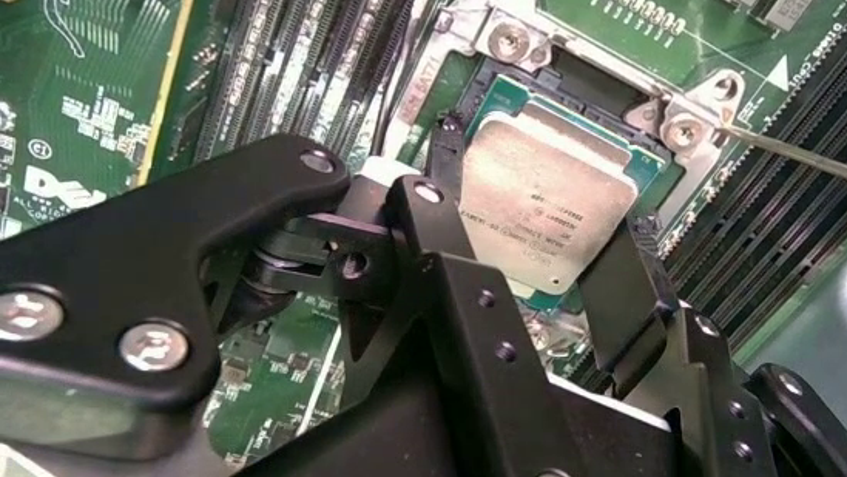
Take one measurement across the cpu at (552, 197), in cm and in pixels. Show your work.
Physical size ≈ 4.1 cm
Endpoints: (466, 151), (614, 231)
Size in the image = √((614 - 466)² + (231 - 151)²) = 168 px
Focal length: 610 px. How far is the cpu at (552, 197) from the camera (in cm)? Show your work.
Depth = focal length × physical size / size in the image = 610 × 4.1 / 168 = 14.9 cm
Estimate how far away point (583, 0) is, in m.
0.13
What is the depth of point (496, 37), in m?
0.13
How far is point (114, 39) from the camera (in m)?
0.13
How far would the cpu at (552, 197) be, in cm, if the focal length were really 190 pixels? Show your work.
Depth = focal length × physical size / size in the image = 190 × 4.1 / 168 = 4.6 cm
